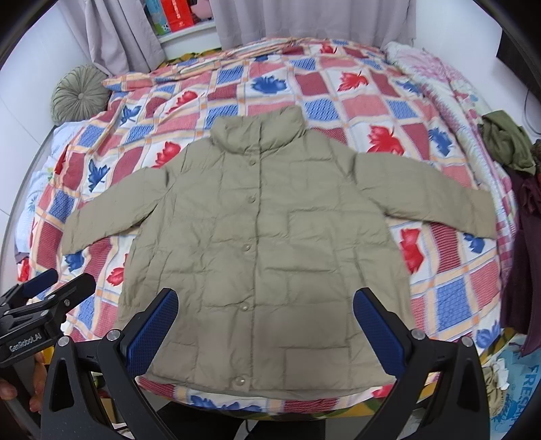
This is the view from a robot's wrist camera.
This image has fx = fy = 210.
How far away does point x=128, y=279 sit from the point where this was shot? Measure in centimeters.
35.7 centimeters
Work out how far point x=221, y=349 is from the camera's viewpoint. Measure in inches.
11.1 inches
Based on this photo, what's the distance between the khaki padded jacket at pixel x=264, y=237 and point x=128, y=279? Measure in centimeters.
29.6 centimeters
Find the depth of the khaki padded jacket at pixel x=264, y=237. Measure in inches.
14.8 inches
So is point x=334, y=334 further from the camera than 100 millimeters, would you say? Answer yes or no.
yes
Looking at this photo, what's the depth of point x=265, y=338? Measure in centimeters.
28.6 centimeters
